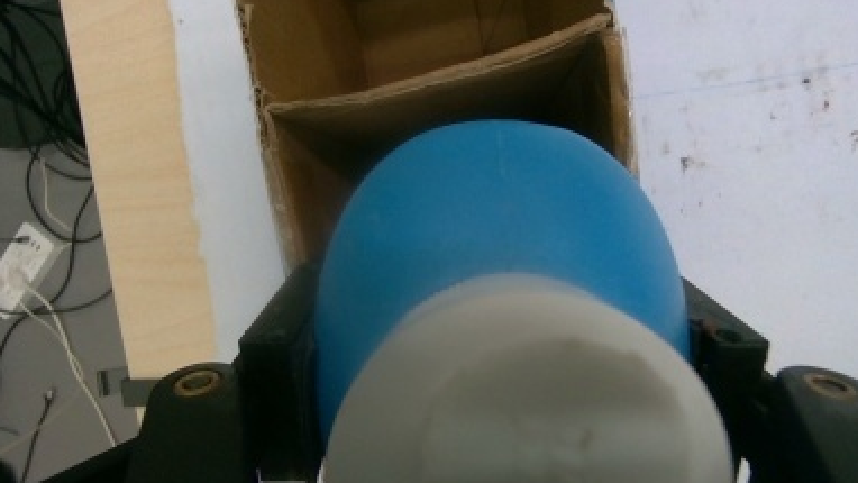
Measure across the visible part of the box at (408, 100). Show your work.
Actual span ≈ 9.7 cm
Opposite edges: (261, 126), (620, 65)
Apparent span = sqrt((620 - 261)^2 + (126 - 65)^2) = 364 px
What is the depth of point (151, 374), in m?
0.35
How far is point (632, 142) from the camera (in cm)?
12.8
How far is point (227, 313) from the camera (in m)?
0.33
